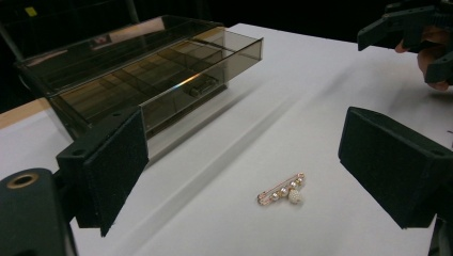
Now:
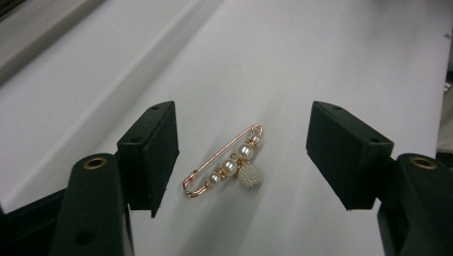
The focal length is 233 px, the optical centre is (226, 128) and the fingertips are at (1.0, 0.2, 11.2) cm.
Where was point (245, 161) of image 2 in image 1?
[293, 189]
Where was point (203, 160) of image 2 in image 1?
[269, 187]
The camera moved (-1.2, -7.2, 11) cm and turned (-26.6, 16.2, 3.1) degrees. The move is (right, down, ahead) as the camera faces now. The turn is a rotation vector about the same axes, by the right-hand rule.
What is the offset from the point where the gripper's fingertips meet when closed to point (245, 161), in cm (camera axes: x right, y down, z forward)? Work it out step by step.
Match in image 1: (293, 189)
Lens distortion: small
With the camera's turn undone = (293, 189) rotated by (26.6, -16.2, -3.1) degrees = (224, 76)
Shift in y = 76 - 161 = -85 px
Pixels from centre = 76 - 128 = -52 px
Depth = (focal length * move down - pixels from centre * move ahead) / shift = (233 * (-7.2) - (-52) * 11) / (-85) = (-1677.6 - (-572)) / (-85) = -1105.6 / (-85) = 13.0 cm
Right of the camera = (x - centre x) * depth / focal length = (245 - 226) * 13.0 / 233 = 1.1 cm
Down from the camera = (y - centre y) * depth / focal length = (161 - 128) * 13.0 / 233 = 1.8 cm
Offset = (right, down, depth) - fingertips = (1.1, 1.8, 13.0) - (1.0, 0.2, 11.2) = (0.1, 1.6, 1.8) cm
Between the fingers? no
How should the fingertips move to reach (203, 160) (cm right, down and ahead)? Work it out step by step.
Match in image 1: (269, 187)
Lens distortion: small
With the camera's turn undone = (269, 187) rotated by (26.6, -16.2, -3.1) degrees = (201, 76)
Shift in y = 76 - 160 = -84 px
Pixels from centre = 76 - 128 = -52 px
Depth = (focal length * move down - pixels from centre * move ahead) / shift = (233 * (-7.2) - (-52) * 11) / (-84) = (-1677.6 - (-572)) / (-84) = -1105.6 / (-84) = 13.2 cm
Right of the camera = (x - centre x) * depth / focal length = (203 - 226) * 13.2 / 233 = -1.3 cm
Down from the camera = (y - centre y) * depth / focal length = (160 - 128) * 13.2 / 233 = 1.8 cm
Offset = (right, down, depth) - fingertips = (-1.3, 1.8, 13.2) - (1.0, 0.2, 11.2) = (-2.3, 1.6, 2.0) cm
Between the fingers? no
